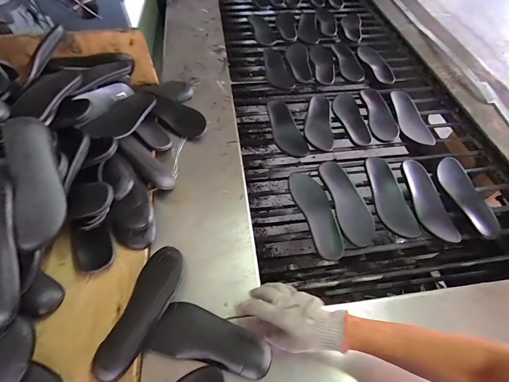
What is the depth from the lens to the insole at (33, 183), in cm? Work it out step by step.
Opposite edges: (25, 116), (43, 247)
Physical size parallel to the image plane ~ 24.8 cm
Size in the image = sqrt((43 - 25)**2 + (247 - 116)**2) = 132 px
Focal length ~ 270 px
Depth = focal length * physical size / size in the image = 270 * 24.8 / 132 = 50.7 cm
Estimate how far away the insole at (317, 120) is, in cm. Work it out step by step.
Opposite edges: (319, 95), (319, 149)
Physical size parallel to the image plane ~ 18.0 cm
Size in the image = 149 - 95 = 54 px
Depth = focal length * physical size / size in the image = 270 * 18.0 / 54 = 90.0 cm
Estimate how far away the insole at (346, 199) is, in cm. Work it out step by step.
Opposite edges: (332, 161), (365, 246)
Physical size parallel to the image plane ~ 24.0 cm
Size in the image = sqrt((365 - 332)**2 + (246 - 161)**2) = 91 px
Depth = focal length * physical size / size in the image = 270 * 24.0 / 91 = 71.2 cm
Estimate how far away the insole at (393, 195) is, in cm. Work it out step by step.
Opposite edges: (367, 158), (408, 238)
Physical size parallel to the image plane ~ 23.8 cm
Size in the image = sqrt((408 - 367)**2 + (238 - 158)**2) = 90 px
Depth = focal length * physical size / size in the image = 270 * 23.8 / 90 = 71.4 cm
